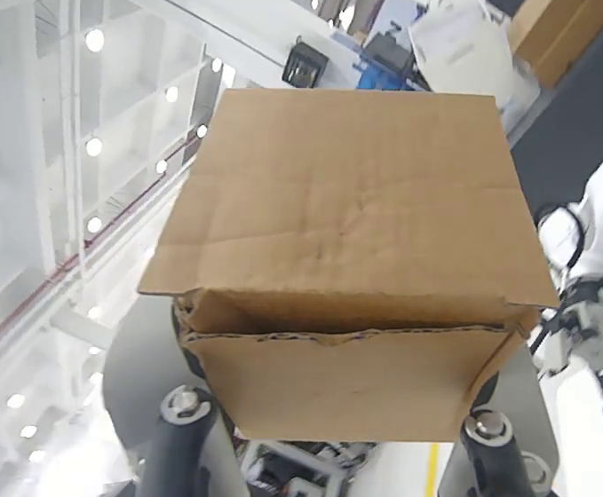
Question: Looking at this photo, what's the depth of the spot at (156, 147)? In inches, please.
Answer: 345.6 inches.

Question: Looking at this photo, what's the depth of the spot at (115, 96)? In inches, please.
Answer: 321.0 inches.

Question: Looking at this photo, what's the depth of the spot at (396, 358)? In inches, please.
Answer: 3.5 inches.

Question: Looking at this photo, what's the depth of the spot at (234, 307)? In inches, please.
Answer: 3.4 inches.

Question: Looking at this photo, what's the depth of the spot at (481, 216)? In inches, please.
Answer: 3.6 inches.

